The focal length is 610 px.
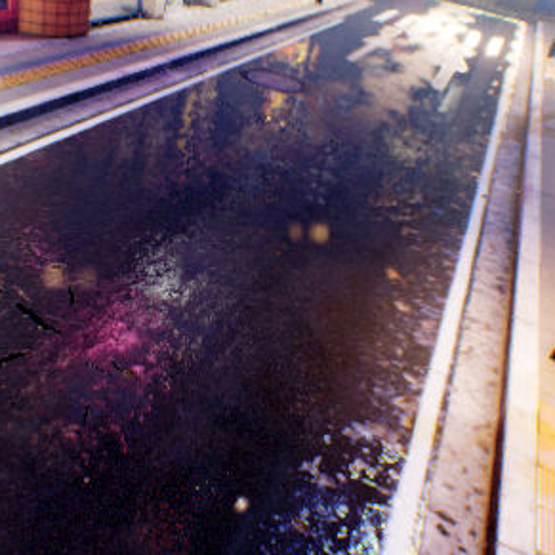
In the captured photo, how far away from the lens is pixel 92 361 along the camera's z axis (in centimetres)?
452

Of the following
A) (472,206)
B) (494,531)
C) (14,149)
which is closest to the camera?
(494,531)

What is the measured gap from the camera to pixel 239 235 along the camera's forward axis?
663cm

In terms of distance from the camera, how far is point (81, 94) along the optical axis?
853cm

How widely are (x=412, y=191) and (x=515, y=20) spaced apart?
23.8 meters

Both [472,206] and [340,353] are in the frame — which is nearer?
[340,353]

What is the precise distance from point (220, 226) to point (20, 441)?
137 inches

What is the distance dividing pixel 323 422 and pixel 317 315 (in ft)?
4.33

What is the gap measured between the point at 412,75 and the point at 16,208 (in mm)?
11489

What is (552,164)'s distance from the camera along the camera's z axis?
10.7 metres

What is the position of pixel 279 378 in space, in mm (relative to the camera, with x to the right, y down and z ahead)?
(-16, 796, 4934)

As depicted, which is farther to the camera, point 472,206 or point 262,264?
point 472,206

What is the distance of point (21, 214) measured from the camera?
588cm

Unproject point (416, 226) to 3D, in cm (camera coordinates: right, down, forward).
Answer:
(170, -66, 793)

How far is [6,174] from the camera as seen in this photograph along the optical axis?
6.45 meters

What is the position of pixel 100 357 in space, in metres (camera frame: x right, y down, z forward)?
(-1.38, 0.61, 4.58)

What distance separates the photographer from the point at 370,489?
4.29m

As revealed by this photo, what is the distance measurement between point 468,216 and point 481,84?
27.9 ft

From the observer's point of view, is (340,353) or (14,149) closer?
(340,353)

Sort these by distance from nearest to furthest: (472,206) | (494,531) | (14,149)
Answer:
(494,531) → (14,149) → (472,206)

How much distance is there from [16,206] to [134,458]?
329 cm

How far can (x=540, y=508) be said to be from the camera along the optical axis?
428cm

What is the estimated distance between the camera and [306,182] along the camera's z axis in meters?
8.23
